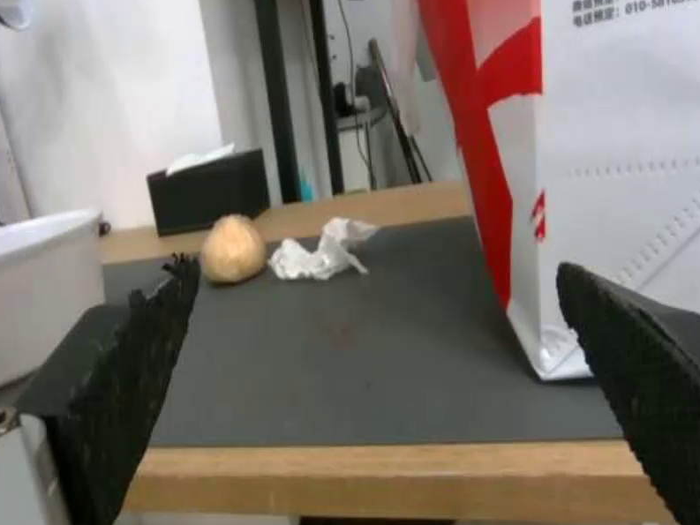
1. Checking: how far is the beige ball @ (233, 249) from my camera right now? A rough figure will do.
The beige ball @ (233, 249) sits about 52 cm away.
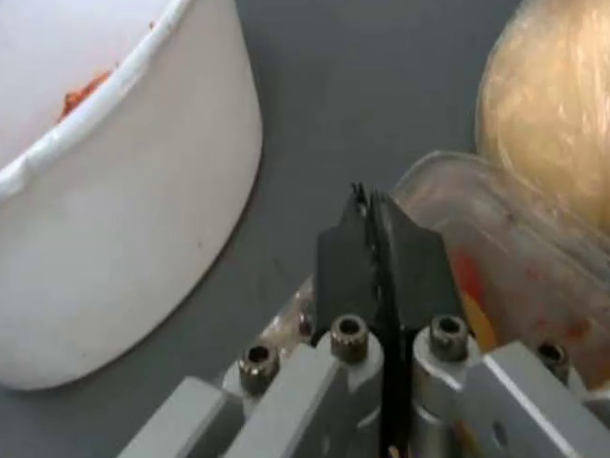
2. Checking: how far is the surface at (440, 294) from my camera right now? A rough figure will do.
The surface at (440, 294) sits about 10 cm away.
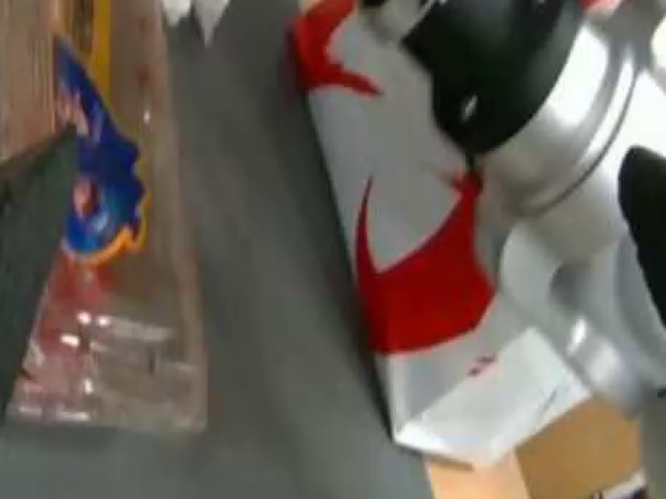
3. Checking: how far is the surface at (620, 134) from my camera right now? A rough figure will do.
The surface at (620, 134) sits about 25 cm away.
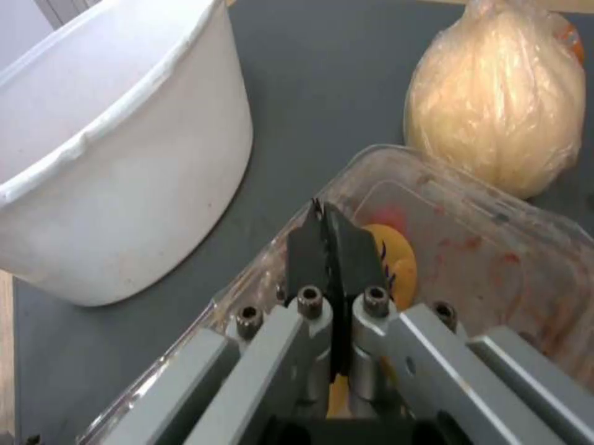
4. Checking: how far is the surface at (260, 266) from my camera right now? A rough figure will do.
The surface at (260, 266) sits about 18 cm away.
